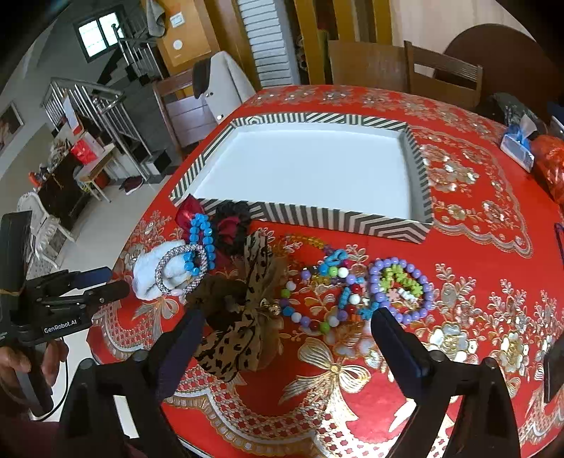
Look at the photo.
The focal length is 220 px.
Tell me which of the surface at (274,264) and the surface at (341,385) is more distant from the lens. The surface at (274,264).
What depth would a depth sensor at the camera report for the surface at (316,362)? Give it in centimeters. Don't use digits. Seventeen centimetres.
I'm trying to figure out if the surface at (222,256) or the surface at (290,349) is closer to the camera. Which? The surface at (290,349).
how far away is the surface at (360,360) from the surface at (290,349)
Give it in centimeters. Don't use digits. Six centimetres.
